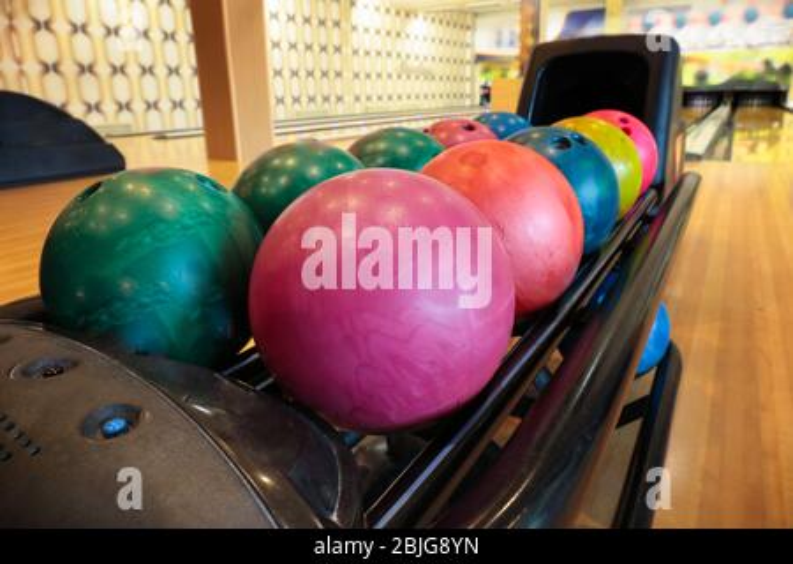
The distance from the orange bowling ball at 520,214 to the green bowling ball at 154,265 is 0.423 m.
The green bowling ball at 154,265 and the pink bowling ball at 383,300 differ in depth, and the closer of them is the pink bowling ball.
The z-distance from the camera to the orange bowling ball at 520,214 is 0.958 m.
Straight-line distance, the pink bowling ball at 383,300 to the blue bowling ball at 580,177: 0.567 m.
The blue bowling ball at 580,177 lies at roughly 1.185 m from the camera.
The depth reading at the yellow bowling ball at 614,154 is 1.446 m.
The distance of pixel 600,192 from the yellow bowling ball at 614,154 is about 0.282 m.
